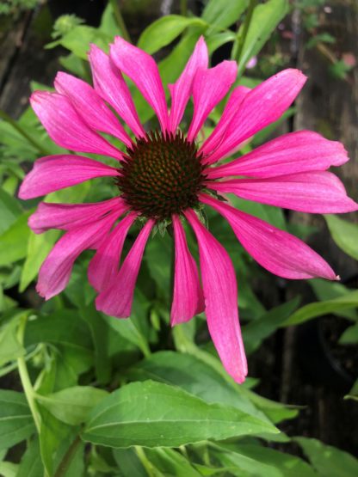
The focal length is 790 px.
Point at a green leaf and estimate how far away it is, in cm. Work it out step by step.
Pixel: (164, 418)
Opposite edges: (90, 417), (276, 429)
Size in pixels = √((276 − 90)² + (429 − 417)²) = 186 px
True size ≈ 6.0 cm
Depth = focal length × true size ÷ size in pixels = 790 × 6.0 ÷ 186 = 25.5 cm
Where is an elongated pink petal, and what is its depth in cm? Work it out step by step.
Pixel: (220, 300)
Opposite edges: (191, 210), (239, 381)
Size in pixels = √((239 − 191)² + (381 − 210)²) = 178 px
True size ≈ 5.6 cm
Depth = focal length × true size ÷ size in pixels = 790 × 5.6 ÷ 178 = 24.9 cm
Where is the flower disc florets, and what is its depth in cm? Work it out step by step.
Pixel: (161, 175)
Opposite edges: (138, 211), (185, 138)
Size in pixels = √((185 − 138)² + (211 − 138)²) = 87 px
True size ≈ 3.1 cm
Depth = focal length × true size ÷ size in pixels = 790 × 3.1 ÷ 87 = 28.1 cm
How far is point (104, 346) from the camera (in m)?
0.327
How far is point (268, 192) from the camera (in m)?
0.248
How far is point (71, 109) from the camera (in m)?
0.267
